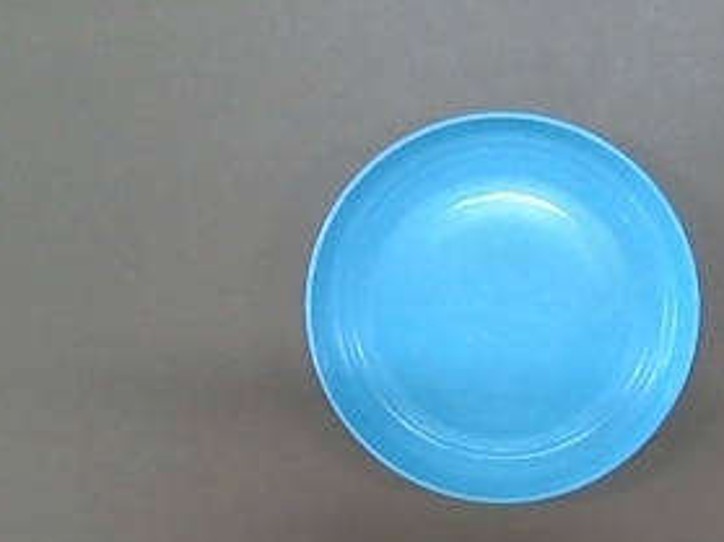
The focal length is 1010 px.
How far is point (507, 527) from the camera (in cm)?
55.3
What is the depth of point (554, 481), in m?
0.525
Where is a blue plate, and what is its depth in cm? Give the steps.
Position in the image: (504, 273)
Endpoints: (307, 307), (699, 307)
Span in the image = 699 - 307 = 392 px
Actual span: about 19.6 cm
Distance = focal length * actual span / span in the image = 1010 * 19.6 / 392 = 50.5 cm
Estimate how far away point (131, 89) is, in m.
0.507
